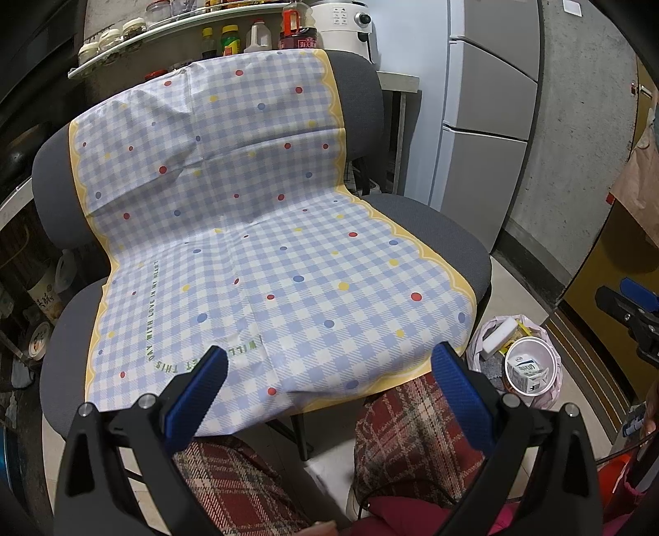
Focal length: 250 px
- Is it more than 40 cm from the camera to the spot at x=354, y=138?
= yep
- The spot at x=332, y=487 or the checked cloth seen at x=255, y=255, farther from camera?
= spot at x=332, y=487
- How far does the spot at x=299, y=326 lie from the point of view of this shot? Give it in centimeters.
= 28.9
